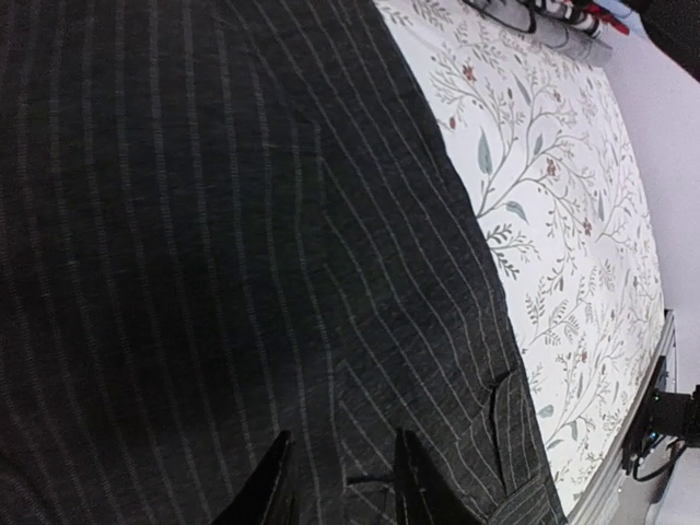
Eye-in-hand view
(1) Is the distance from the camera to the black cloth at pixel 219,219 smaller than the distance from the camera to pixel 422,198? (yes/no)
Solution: Yes.
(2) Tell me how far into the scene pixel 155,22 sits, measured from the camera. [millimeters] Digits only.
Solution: 110
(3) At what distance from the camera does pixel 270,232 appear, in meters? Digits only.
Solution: 0.132
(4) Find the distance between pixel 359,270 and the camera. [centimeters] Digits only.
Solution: 15.2
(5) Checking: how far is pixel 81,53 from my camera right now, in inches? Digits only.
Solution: 3.8
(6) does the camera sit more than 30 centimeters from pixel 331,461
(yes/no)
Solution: No.
